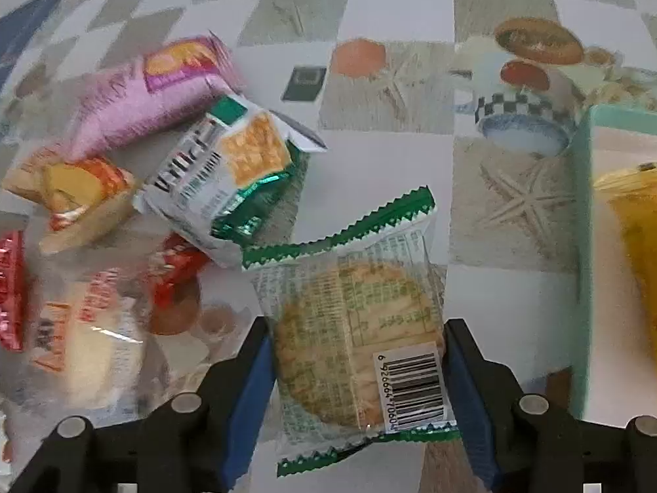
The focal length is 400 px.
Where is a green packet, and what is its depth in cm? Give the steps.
Position in the image: (221, 180)
Opposite edges: (183, 236), (273, 112)
Size in the image = √((273 − 183)² + (236 − 112)²) = 153 px
Physical size ≈ 6.6 cm
Depth = focal length × physical size ÷ size in the image = 400 × 6.6 ÷ 153 = 17.3 cm
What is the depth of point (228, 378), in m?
0.085
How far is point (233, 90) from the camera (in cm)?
18.8
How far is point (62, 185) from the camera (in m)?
0.159
